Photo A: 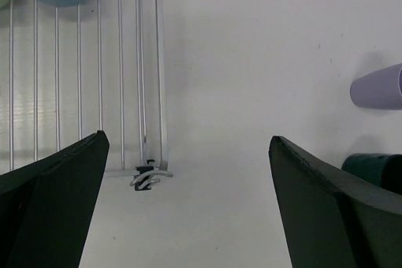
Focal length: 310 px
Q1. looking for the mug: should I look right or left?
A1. Right

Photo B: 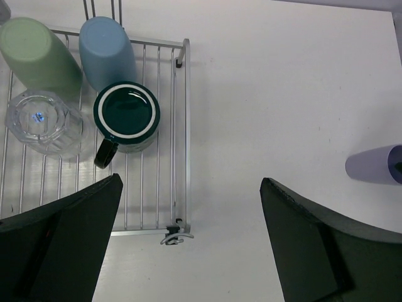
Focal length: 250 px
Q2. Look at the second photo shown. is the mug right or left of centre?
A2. Left

